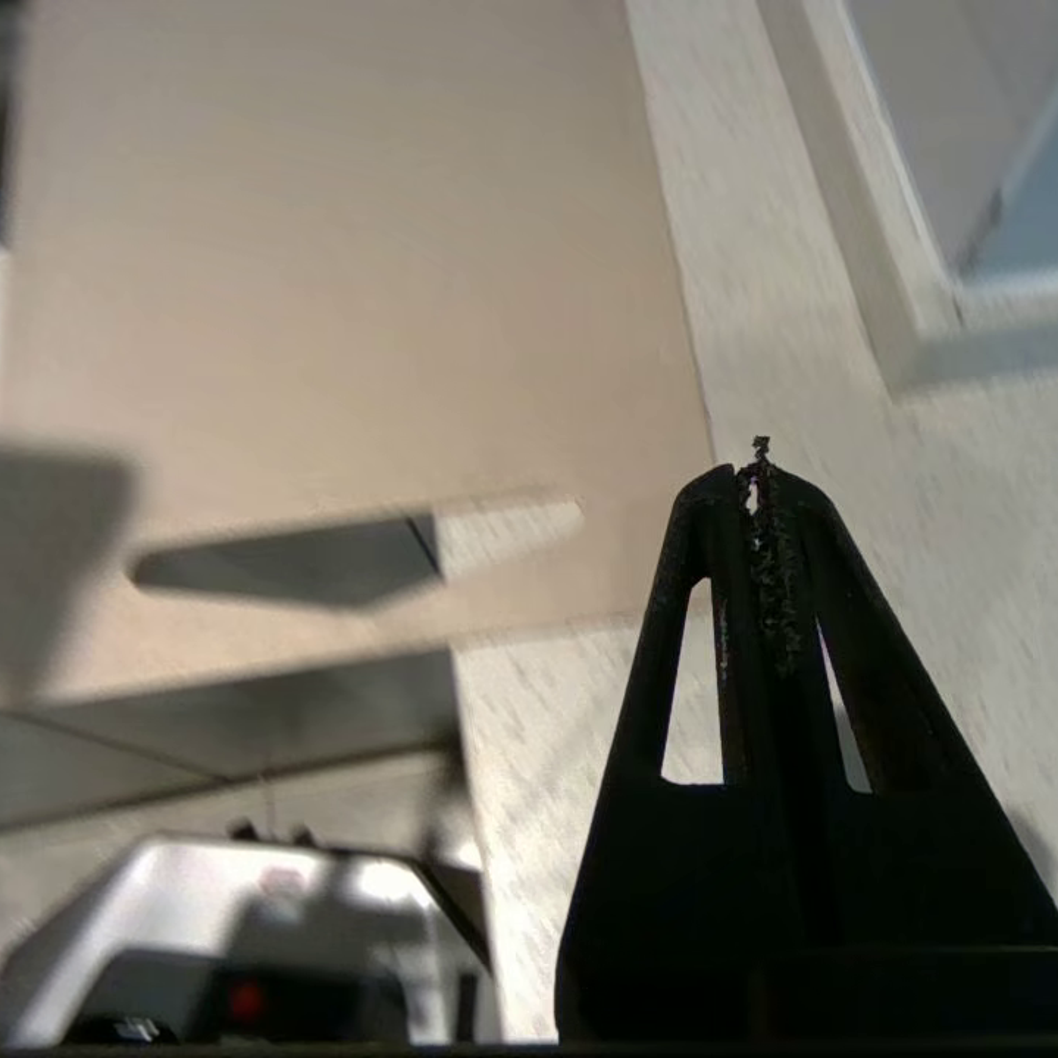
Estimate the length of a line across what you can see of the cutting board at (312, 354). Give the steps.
Actual size: about 23.4 cm
Opposite edges: (3, 354), (691, 354)
Apparent size = 691 - 3 = 688 px
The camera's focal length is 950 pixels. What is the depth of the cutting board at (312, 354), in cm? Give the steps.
Distance from the camera = focal length * actual size / apparent size = 950 * 23.4 / 688 = 32.3 cm
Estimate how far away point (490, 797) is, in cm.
29.2
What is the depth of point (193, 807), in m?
1.072
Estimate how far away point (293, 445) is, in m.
0.314
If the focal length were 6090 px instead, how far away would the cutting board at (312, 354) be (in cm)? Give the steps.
Distance from the camera = focal length * actual size / apparent size = 6090 * 23.4 / 688 = 207.1 cm
